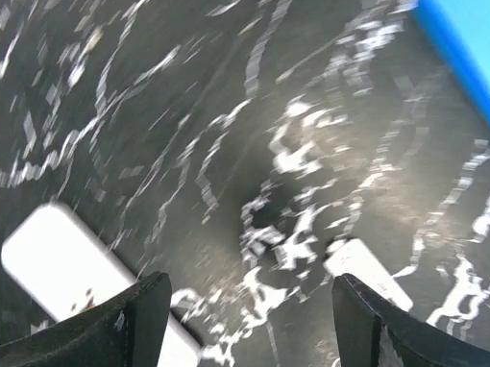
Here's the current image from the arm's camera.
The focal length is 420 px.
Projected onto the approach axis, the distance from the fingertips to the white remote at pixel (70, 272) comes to 2.2 inches.
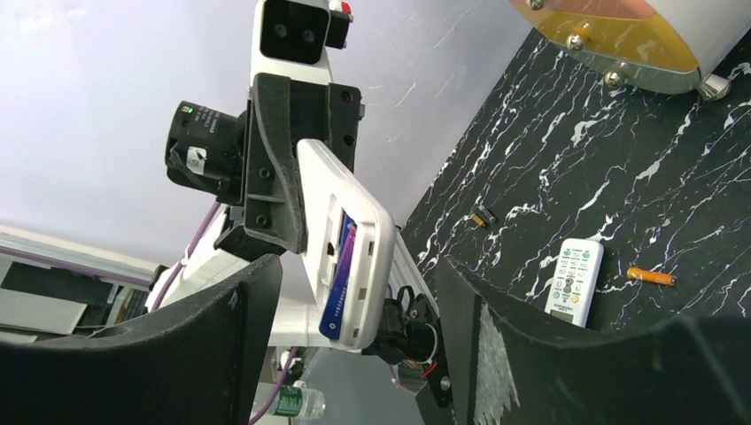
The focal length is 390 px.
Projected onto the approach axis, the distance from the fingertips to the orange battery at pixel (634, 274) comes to 5.0 inches.
